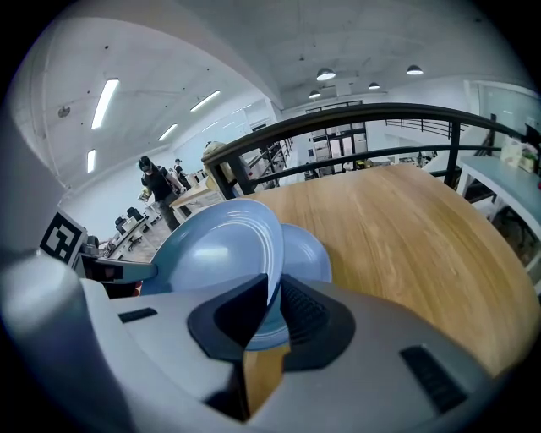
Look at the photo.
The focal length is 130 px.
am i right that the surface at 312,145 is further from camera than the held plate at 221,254 yes
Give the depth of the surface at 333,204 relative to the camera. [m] About 0.346 meters.
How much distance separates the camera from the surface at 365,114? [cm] I'd say 39.0 centimeters.
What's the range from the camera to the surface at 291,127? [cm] Looks like 48.7 centimeters.
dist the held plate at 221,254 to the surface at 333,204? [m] 0.312 meters
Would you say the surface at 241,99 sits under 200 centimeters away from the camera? no
